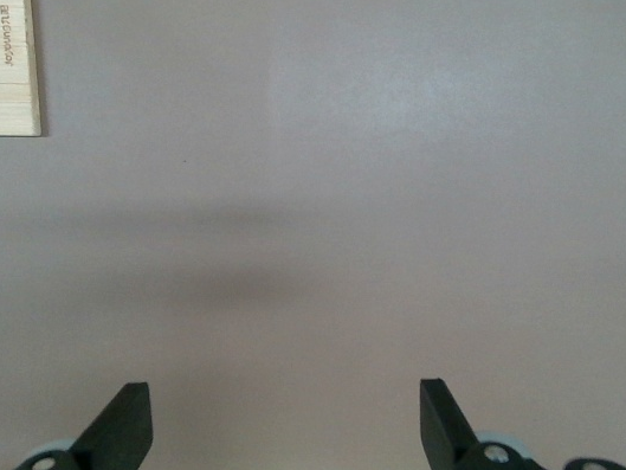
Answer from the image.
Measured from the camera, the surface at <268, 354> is 65 cm away.
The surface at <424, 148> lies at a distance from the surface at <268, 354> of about 35 cm.
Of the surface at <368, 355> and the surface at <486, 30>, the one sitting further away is the surface at <368, 355>.
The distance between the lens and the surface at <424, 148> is 58 cm.
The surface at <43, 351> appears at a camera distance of 65 cm.
